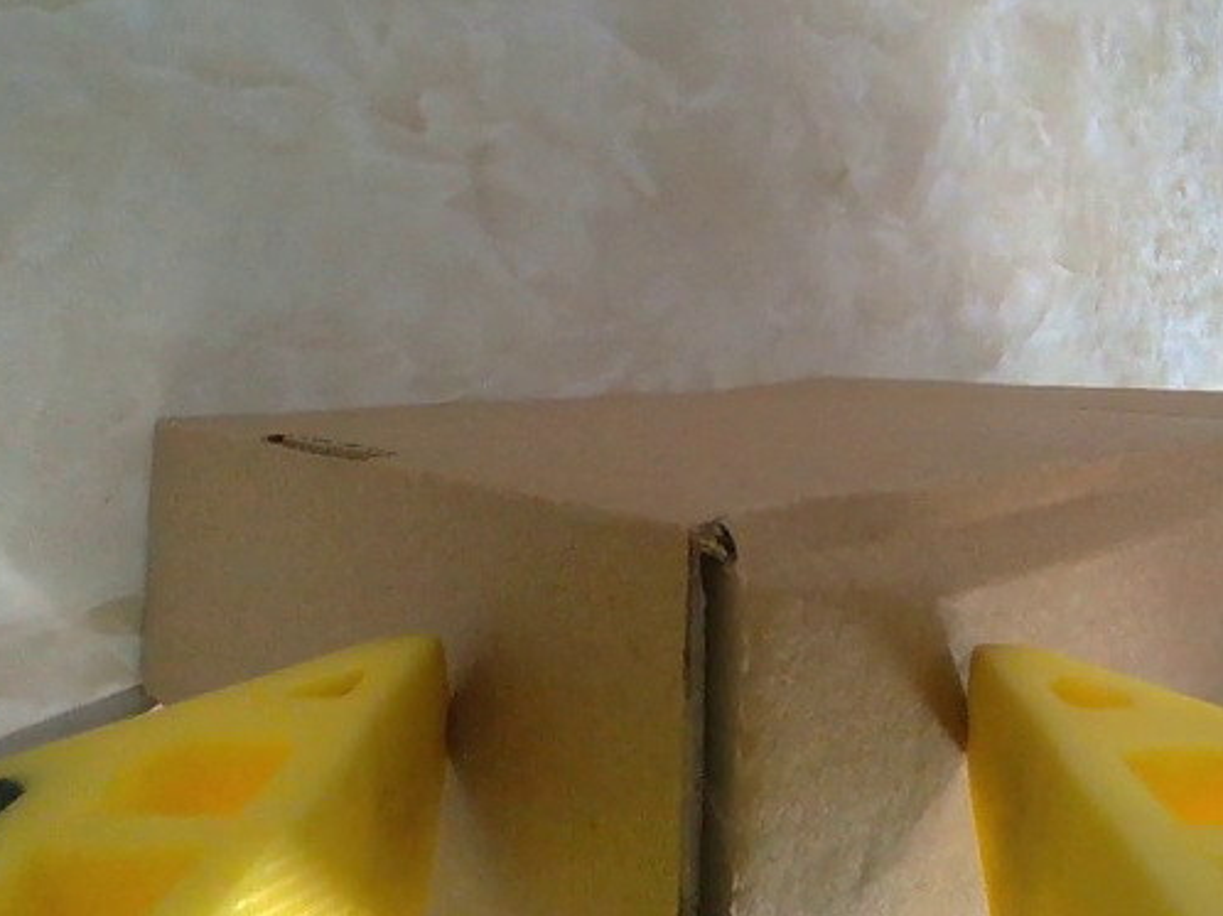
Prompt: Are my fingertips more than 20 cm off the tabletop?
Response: No

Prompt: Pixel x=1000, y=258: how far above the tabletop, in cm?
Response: 0.0

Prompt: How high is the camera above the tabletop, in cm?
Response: 20.3

